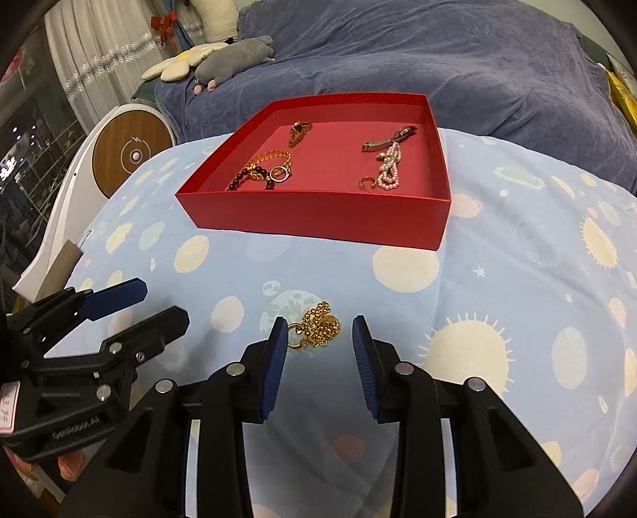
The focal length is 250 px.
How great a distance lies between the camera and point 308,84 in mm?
680

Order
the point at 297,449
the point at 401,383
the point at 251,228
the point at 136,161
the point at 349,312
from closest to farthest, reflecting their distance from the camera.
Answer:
1. the point at 401,383
2. the point at 297,449
3. the point at 349,312
4. the point at 251,228
5. the point at 136,161

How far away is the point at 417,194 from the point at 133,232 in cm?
37.0

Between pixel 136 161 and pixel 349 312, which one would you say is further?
pixel 136 161

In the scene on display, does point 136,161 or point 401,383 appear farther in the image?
point 136,161

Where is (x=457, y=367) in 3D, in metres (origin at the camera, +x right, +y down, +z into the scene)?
(0.084, 0.066, 0.121)

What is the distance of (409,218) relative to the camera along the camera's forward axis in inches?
6.07

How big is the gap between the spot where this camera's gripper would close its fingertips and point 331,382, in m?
0.04

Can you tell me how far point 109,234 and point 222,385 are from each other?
0.42 meters

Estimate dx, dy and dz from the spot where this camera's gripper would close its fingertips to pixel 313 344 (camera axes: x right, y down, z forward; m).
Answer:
(-0.005, 0.018, 0.021)

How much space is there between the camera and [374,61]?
621 mm

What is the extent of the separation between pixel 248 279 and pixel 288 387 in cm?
9.2

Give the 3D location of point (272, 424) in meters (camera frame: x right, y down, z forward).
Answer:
(-0.028, 0.100, 0.122)

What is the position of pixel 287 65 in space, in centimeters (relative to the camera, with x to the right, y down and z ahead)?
(-12.9, -78.2, 76.4)

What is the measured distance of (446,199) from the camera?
141 mm

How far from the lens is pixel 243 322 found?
6.64 inches

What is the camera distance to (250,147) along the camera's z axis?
309 millimetres

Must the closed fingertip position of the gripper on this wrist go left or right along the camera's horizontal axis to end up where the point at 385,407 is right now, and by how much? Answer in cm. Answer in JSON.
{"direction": "right", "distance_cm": 2.0}

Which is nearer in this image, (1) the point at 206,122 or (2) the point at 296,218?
(2) the point at 296,218

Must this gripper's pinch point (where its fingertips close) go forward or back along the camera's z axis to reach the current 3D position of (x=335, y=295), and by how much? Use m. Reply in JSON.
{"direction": "forward", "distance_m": 0.039}

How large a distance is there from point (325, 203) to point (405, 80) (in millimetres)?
686

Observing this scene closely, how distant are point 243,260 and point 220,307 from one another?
4.5 cm

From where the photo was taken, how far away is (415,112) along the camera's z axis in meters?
0.28

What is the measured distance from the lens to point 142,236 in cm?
26.8

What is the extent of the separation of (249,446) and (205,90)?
1275mm

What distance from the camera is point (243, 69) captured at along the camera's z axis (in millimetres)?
872

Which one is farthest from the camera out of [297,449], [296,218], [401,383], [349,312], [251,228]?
[251,228]
